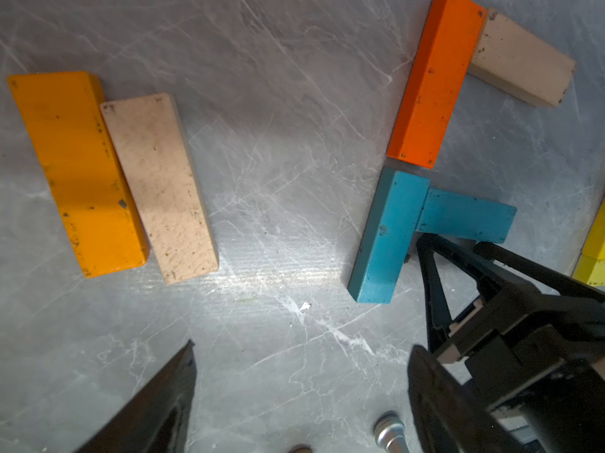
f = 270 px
fingertip-to-amber block distance (centimeters) = 12
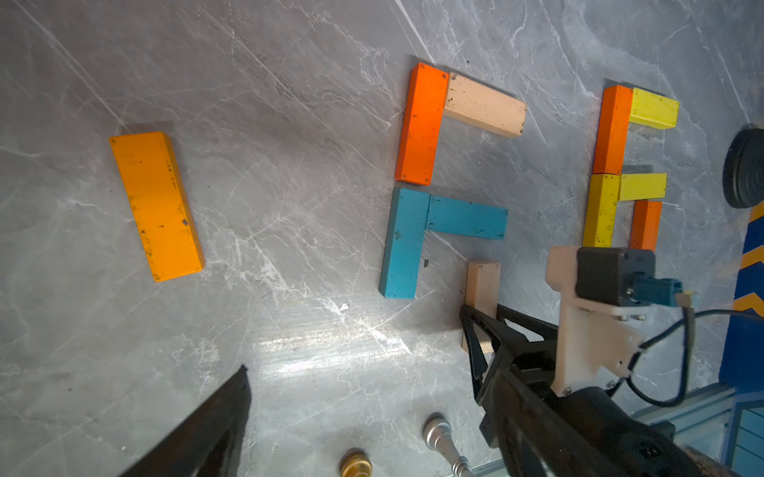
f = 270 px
fingertip-to-spare orange plank distance (centimeters) = 17
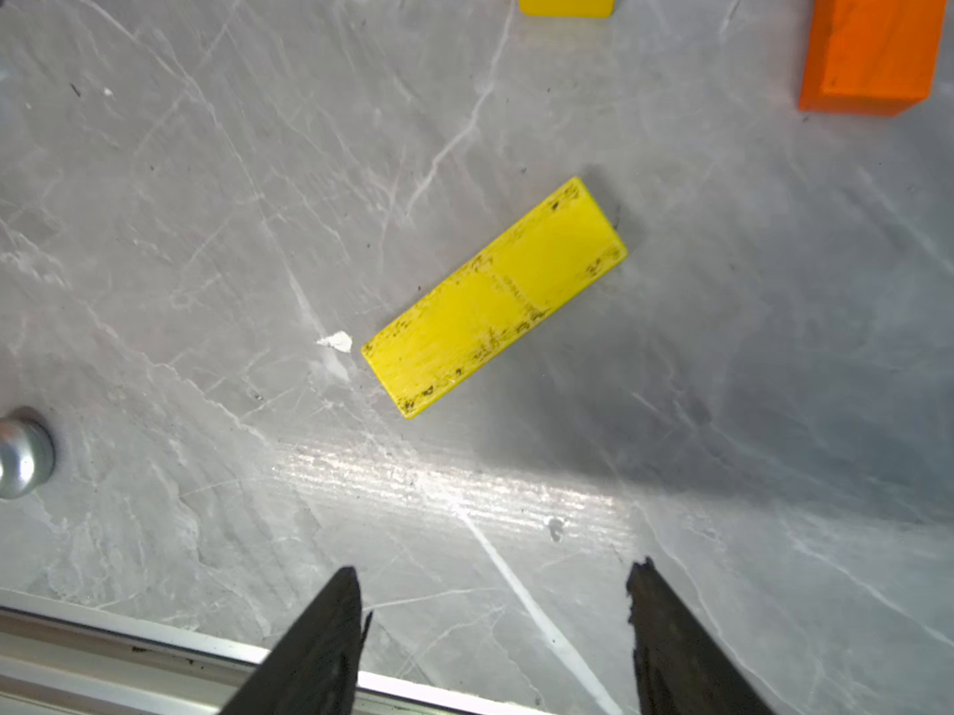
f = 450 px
fingertip-to-loose yellow block distance (centimeters) = 8
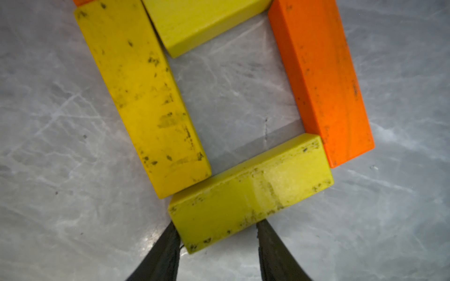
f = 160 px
fingertip-to-bottom yellow block distance (centimeters) = 3
